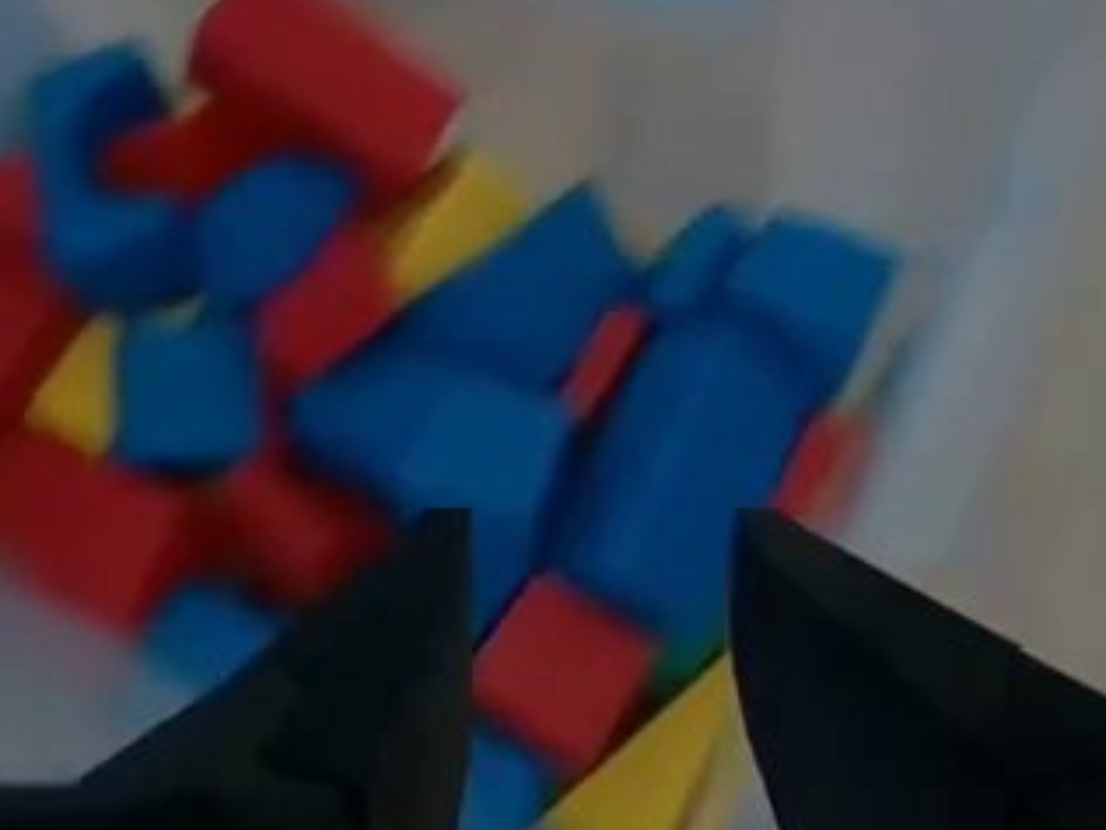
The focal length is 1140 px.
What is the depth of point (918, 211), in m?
0.331
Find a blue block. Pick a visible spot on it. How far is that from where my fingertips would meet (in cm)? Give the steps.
Where the fingertips would meet: at (613, 561), depth ≈ 11.0 cm
Blue block: at (806, 281), depth ≈ 25.0 cm
Ahead = object depth − fingertip depth = 25.0 − 11.0 = 14.0 cm
Right of the fingertips ≈ 5.6 cm
Down from the fingertips ≈ -3.7 cm
Straight-line distance = √(ahead² + right² + down²) = √(14.0² + 5.6² + (-3.7)²) = 15.5 cm
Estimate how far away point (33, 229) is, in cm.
26.9
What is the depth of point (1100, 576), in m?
0.277
